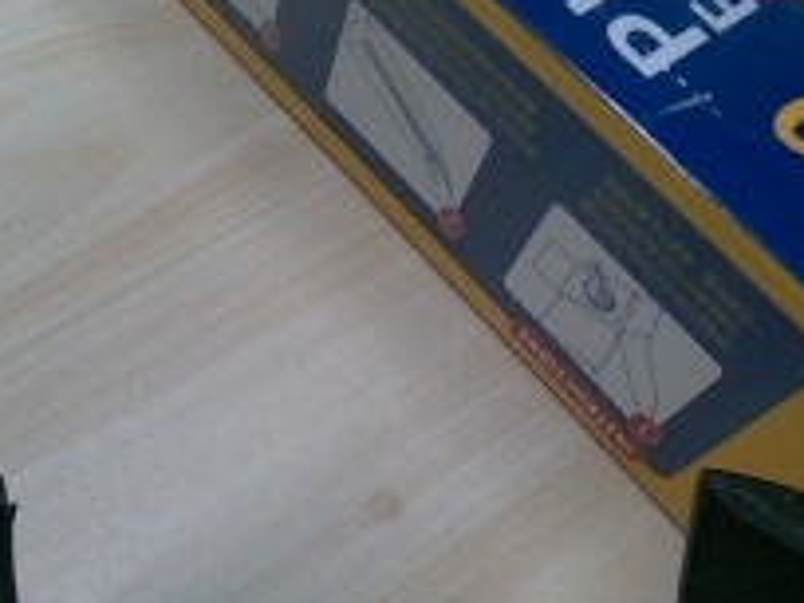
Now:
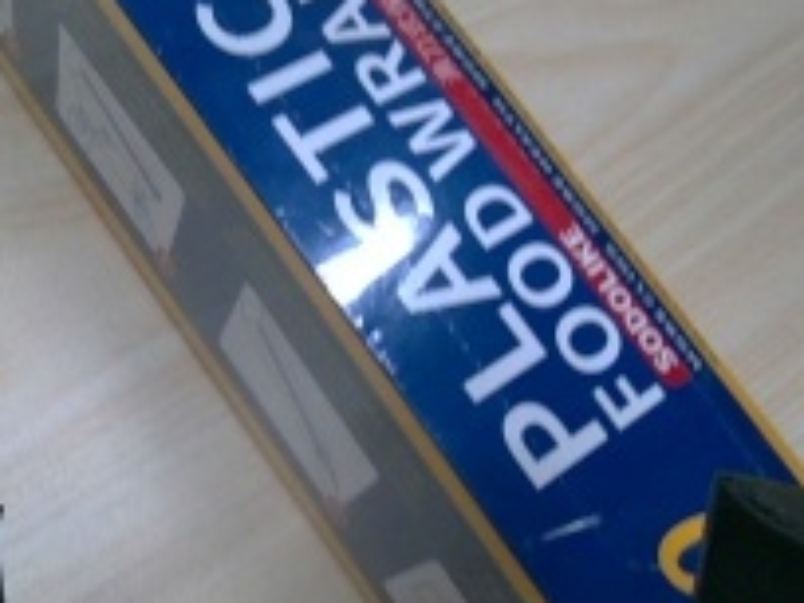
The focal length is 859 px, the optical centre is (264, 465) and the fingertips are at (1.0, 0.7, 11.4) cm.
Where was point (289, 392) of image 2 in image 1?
[396, 100]
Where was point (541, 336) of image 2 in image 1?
out of view
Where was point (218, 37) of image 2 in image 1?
out of view
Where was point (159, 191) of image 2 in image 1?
out of view
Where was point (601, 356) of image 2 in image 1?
out of view
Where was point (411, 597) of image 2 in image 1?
[533, 275]
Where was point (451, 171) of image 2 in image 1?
out of view
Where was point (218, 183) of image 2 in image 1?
out of view
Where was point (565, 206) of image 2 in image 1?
out of view
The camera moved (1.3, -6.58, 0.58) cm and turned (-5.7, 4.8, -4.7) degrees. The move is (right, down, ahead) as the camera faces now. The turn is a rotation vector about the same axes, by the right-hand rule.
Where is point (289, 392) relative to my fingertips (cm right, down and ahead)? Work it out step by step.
Same point in image 1: (396, 100)
Lens distortion: small
Without the rotation = (396, 100) rotated by (5.7, -4.8, 4.7) degrees = (362, 9)
Parallax in y = 9 - 392 = -383 px
Pixels from centre = 9 - 465 = -456 px
Depth = (focal length · move down - pixels from centre · move ahead) / parallax = (859 · (-6.58) - (-456) · 0.58) / (-383) = (-5652.22 - (-264.48)) / (-383) = -5387.74 / (-383) = 14.1 cm
Right of the camera = (x - centre x) · depth / focal length = (289 - 264) · 14.1 / 859 = 0.4 cm
Down from the camera = (y - centre y) · depth / focal length = (392 - 465) · 14.1 / 859 = -1.2 cm
Offset = (right, down, depth) - fingertips = (0.4, -1.2, 14.1) - (1.0, 0.7, 11.4) = (-0.6, -1.9, 2.7) cm
Between the fingers? no
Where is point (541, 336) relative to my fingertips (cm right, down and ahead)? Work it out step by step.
Same point in image 1: out of view, so can't triangulate
Estimated depth ≈ 11.9 cm
Right of the camera = (x - centre x) · depth / focal length = (541 - 264) · 11.9 / 859 = 3.8 cm
Down from the camera = (y - centre y) · depth / focal length = (336 - 465) · 11.9 / 859 = -1.8 cm
Offset = (right, down, depth) - fingertips = (3.8, -1.8, 11.9) - (1.0, 0.7, 11.4) = (2.8, -2.5, 0.5) cm
Between the fingers? no
